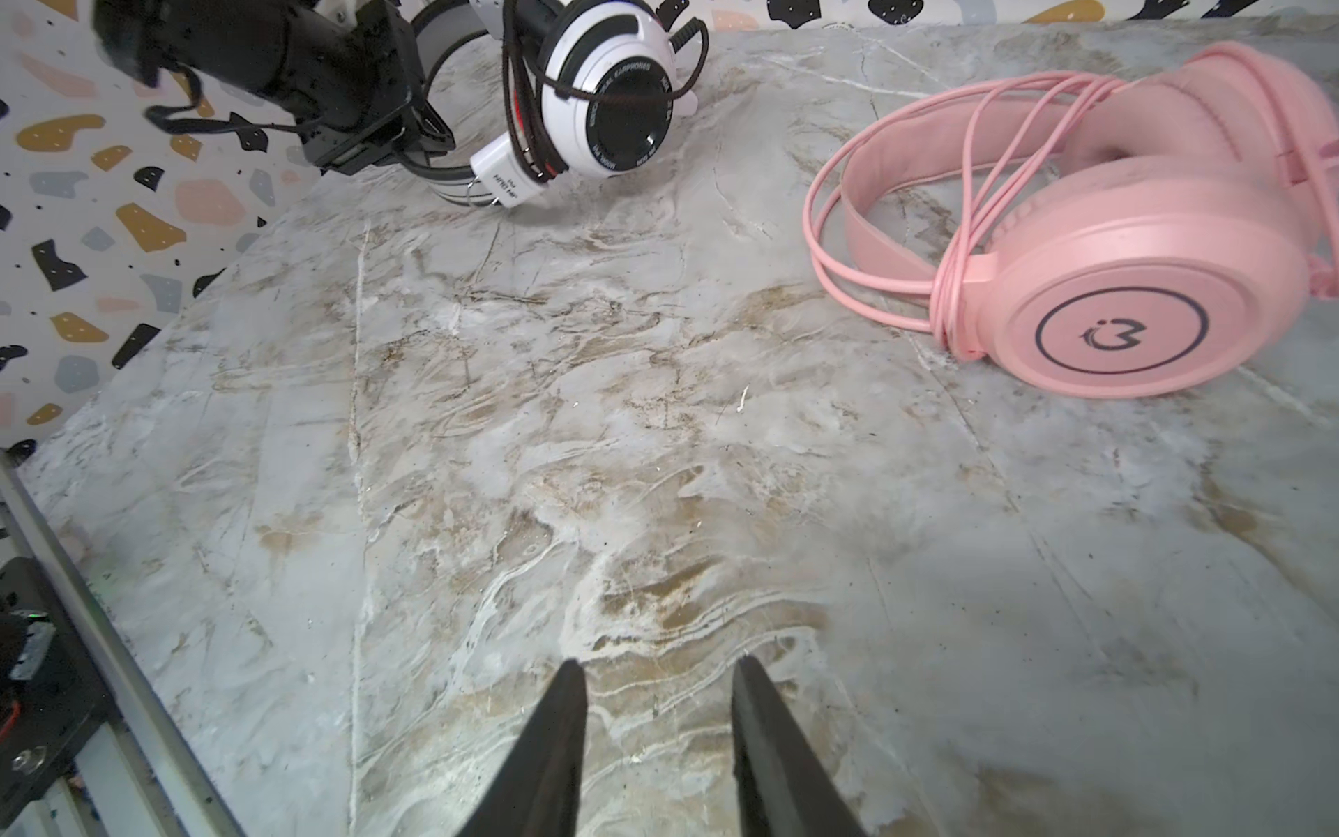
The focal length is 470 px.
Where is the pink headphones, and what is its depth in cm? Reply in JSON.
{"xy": [1151, 268], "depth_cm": 17.0}
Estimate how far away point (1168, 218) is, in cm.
16.4
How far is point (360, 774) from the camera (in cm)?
23.6
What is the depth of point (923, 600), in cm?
21.1
